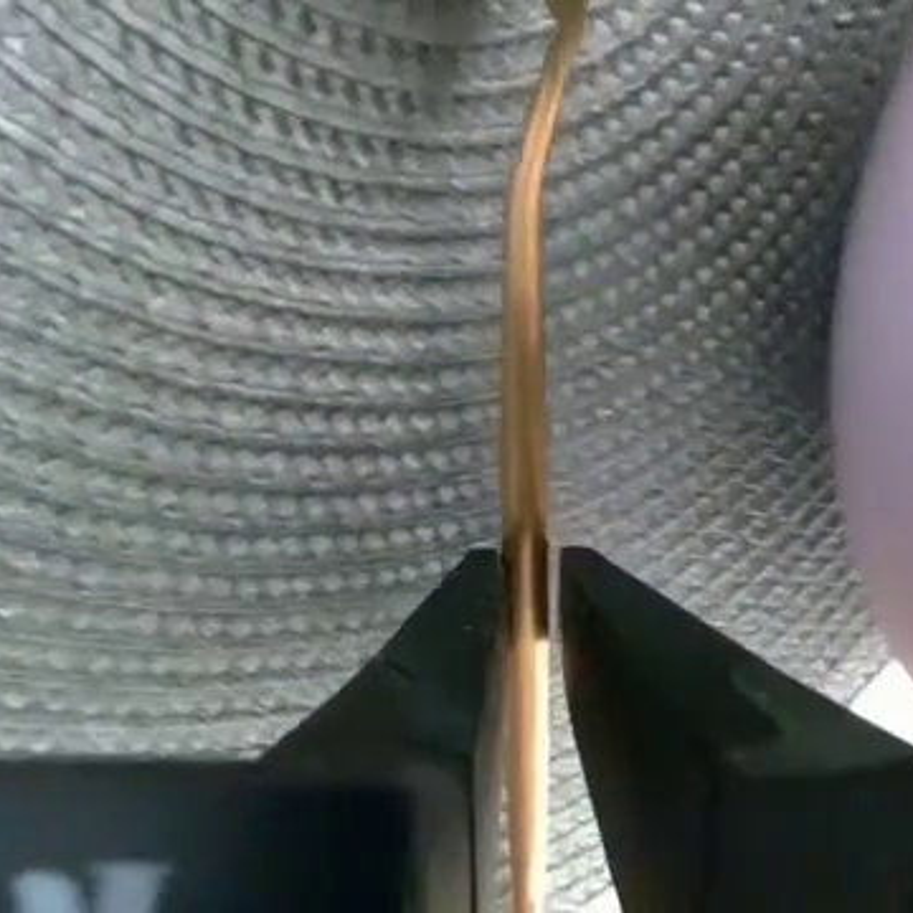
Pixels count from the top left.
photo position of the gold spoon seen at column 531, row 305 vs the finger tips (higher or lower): Higher
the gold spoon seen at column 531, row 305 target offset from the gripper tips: Right 0 cm, then up 4 cm, then forward 1 cm
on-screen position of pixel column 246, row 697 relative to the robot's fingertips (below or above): Below
